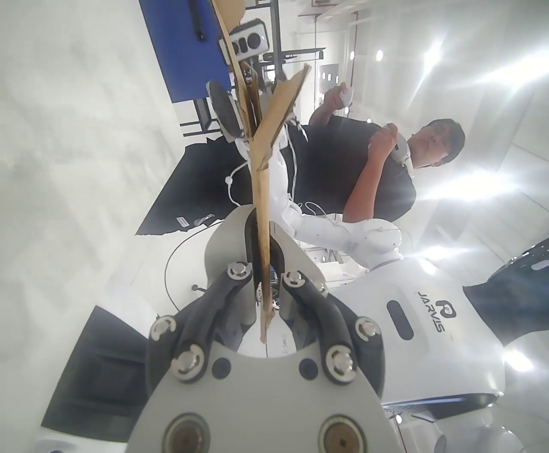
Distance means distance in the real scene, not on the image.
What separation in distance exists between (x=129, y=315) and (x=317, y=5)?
794.7 cm

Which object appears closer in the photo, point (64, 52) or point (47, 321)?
point (47, 321)

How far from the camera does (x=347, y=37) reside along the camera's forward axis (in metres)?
5.433

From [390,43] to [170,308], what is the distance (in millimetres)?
7154

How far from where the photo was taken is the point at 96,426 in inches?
18.13

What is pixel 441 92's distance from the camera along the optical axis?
408.1 cm

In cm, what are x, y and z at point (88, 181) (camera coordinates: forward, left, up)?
(24.7, 22.4, 5.6)

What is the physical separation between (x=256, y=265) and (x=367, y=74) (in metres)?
7.480

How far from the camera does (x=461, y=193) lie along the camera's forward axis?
13.729 ft

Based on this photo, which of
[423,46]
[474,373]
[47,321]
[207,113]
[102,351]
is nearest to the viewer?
[47,321]

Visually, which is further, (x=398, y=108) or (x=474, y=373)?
(x=398, y=108)

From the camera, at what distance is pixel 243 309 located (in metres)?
0.088

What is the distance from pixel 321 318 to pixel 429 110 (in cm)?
626.8

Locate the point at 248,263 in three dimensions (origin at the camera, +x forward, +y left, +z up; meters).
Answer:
(0.098, 0.009, -0.018)

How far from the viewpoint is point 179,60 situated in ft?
1.697

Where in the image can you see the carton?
[261, 193]

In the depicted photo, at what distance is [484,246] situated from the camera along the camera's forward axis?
3886 mm

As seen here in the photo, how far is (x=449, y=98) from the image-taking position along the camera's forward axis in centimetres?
399.4
